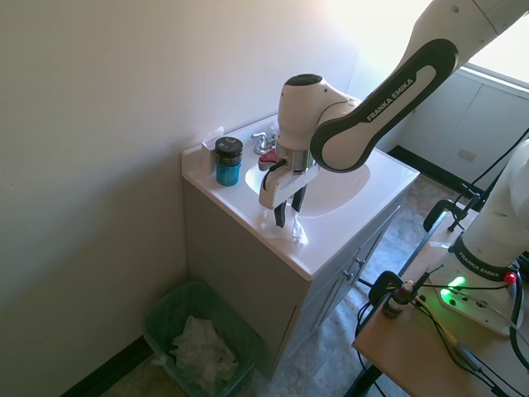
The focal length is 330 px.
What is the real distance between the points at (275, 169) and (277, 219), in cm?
16.4
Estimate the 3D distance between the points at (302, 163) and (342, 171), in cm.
12.2
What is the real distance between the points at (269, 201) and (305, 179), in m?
0.13
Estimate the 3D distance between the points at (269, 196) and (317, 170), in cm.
17.9
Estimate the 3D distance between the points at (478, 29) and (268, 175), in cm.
39.7
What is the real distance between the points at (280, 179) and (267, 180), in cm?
2.9
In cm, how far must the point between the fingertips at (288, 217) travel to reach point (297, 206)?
3.7
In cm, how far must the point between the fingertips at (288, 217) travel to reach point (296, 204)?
3.9
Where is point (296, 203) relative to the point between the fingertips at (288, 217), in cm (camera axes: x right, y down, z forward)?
2.1, -3.7, 0.0
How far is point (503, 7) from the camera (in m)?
0.43
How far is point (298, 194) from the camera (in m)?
0.80
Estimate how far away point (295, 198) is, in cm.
81.3
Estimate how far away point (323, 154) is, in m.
0.55
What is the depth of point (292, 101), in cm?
59.8
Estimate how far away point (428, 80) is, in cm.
47.4
